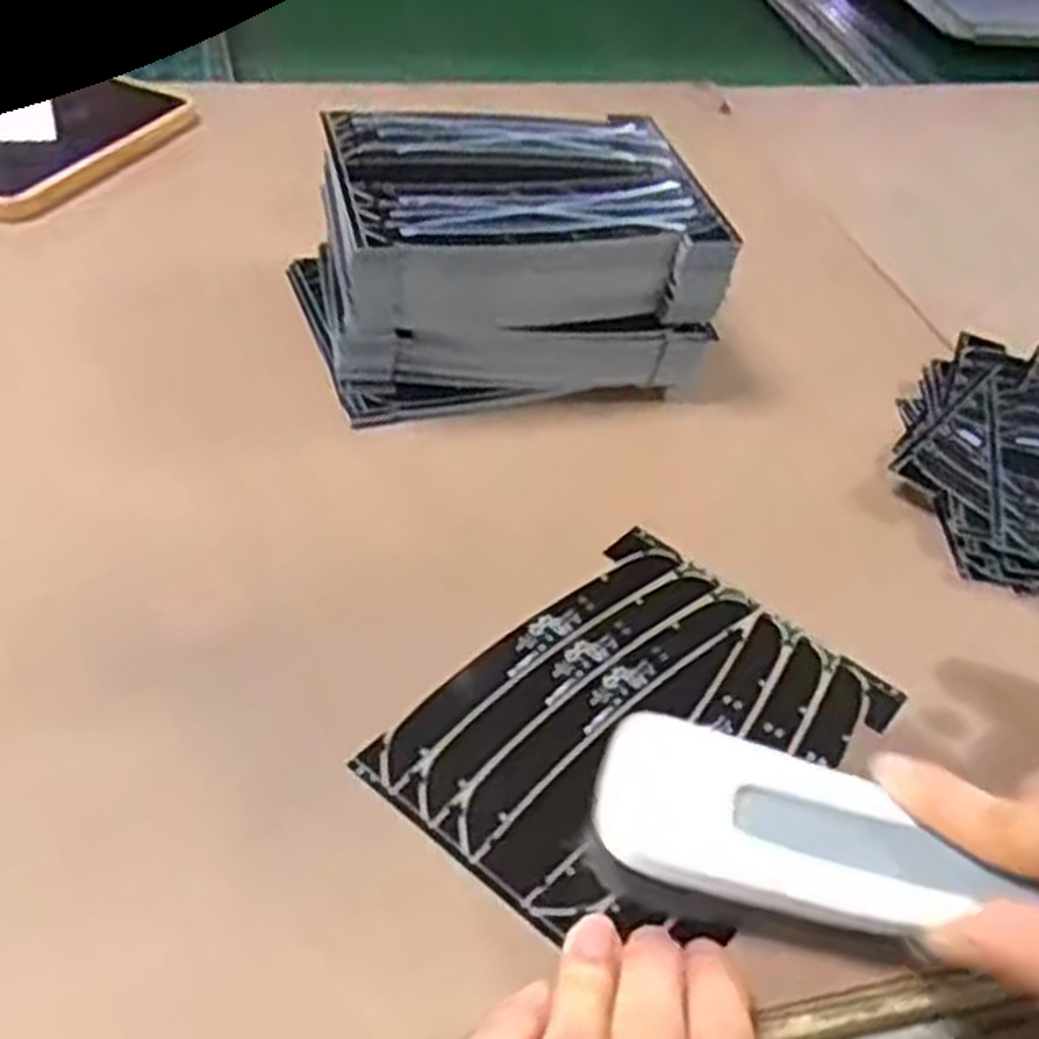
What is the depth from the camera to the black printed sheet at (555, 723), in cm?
36.4
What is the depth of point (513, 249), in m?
0.46
